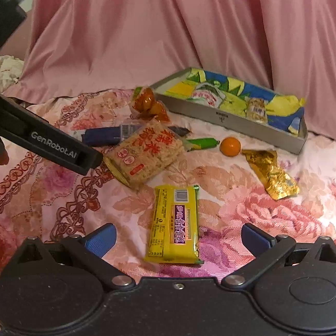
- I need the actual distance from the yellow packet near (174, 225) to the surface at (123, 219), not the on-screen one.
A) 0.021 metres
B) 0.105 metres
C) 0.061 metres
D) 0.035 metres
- C)
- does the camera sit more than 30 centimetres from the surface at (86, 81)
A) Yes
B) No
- A)
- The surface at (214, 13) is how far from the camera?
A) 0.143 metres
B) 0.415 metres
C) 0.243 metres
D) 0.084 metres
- B)
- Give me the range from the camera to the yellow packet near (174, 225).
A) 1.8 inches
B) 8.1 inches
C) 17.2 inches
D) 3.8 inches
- B)
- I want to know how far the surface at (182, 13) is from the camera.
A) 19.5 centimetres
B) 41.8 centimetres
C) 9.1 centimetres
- B)
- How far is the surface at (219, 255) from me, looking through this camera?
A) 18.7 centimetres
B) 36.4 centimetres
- A)
